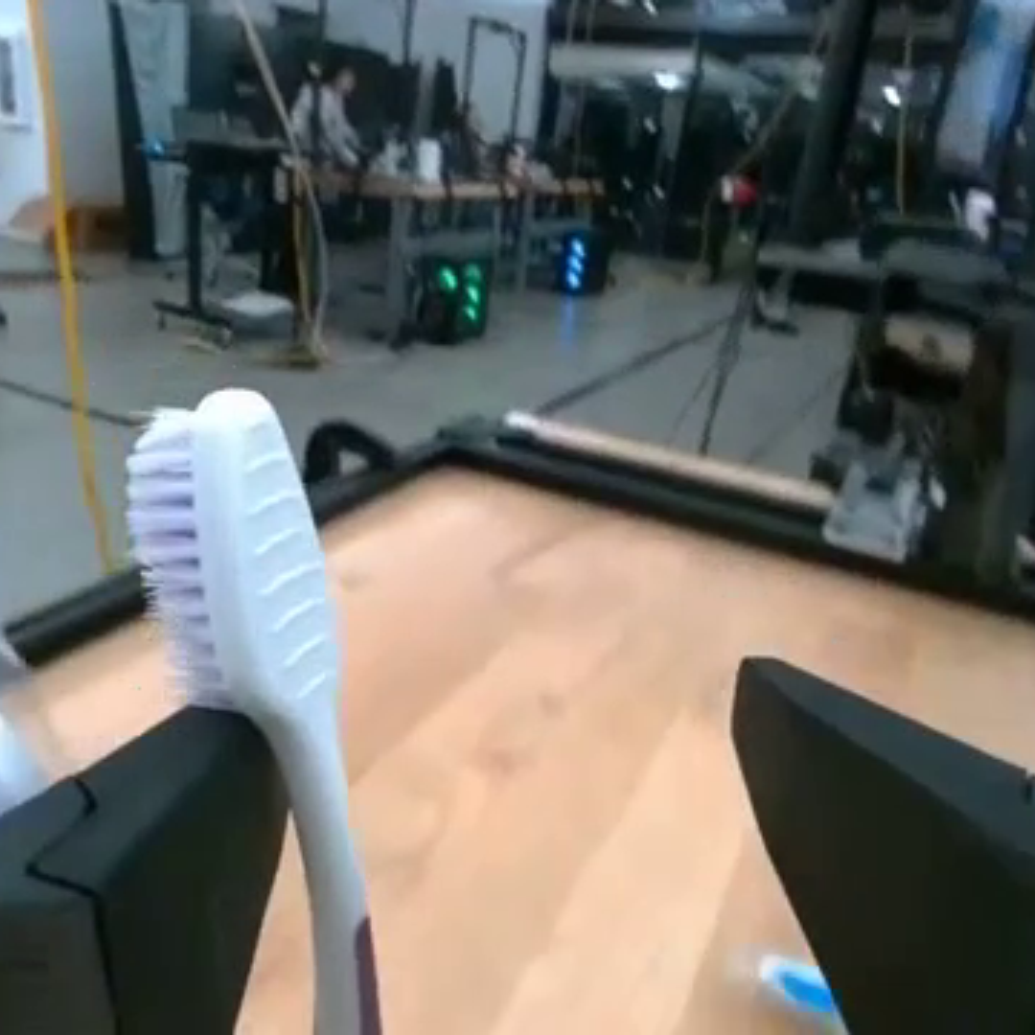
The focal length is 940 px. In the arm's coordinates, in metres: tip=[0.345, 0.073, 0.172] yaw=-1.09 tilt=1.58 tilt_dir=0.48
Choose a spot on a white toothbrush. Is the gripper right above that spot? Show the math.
White toothbrush: pixel (248, 622)
Where the gripper would land: below the image
Error right in the image ≈ -0.028 m
Error up in the image ≈ -0.017 m (measured parallel to the ground, though from here the point appears above the landing spot)
Image right, in the arm's axes = (cos(yaw), sin(yaw)) = (cos(-1.09), sin(-1.09)) = (0.462, -0.887)
Image up, in the arm's axes = (-sin(yaw), cos(yaw)) = (0.887, 0.462)
Move = error right × image right + error up × image up = -0.028 × (0.462, -0.887) + (-0.017) × (0.887, 0.462) = (-0.028, 0.017) m
Goal = tip + move = (0.345, 0.073) + (-0.028, 0.017) = (0.317, 0.090) m
Length of the move = √((-0.028)² + 0.017²) = 0.033 m
Lined up (within 0.02 m)? 0.033 ≥ 0.02, so no
